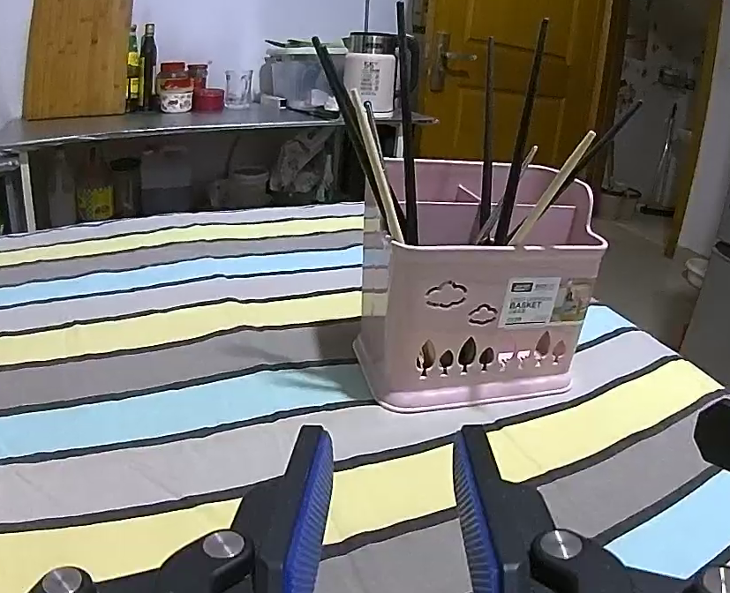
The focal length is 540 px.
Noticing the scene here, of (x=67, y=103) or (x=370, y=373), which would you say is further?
(x=67, y=103)

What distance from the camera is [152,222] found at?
61.8 centimetres

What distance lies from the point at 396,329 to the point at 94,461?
0.637 ft

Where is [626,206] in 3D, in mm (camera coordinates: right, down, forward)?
(1819, -632, 3455)

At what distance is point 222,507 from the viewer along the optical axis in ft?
0.828

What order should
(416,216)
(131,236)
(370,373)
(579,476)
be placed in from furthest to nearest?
(131,236) > (370,373) > (416,216) > (579,476)

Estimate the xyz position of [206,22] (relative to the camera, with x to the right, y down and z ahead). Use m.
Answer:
(-0.506, -0.851, 1.491)

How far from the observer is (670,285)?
2448mm

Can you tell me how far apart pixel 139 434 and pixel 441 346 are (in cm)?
19.0

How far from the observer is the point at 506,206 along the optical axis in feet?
1.080

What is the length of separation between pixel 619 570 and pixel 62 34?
5.582 ft

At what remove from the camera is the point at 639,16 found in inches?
120.33

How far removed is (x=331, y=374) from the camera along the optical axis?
0.366 metres

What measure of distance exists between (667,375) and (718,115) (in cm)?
284.7

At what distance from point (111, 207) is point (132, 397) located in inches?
52.02

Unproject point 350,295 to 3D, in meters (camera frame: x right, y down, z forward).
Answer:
(-0.012, -0.001, 0.475)

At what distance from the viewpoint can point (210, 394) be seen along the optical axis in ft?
1.102

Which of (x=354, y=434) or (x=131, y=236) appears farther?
(x=131, y=236)

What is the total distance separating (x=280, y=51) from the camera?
146.9 centimetres

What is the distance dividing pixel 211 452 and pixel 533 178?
0.296 m

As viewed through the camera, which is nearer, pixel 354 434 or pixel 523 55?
pixel 354 434

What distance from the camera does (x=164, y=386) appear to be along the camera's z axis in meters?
0.338

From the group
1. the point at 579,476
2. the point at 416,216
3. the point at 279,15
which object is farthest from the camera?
the point at 279,15
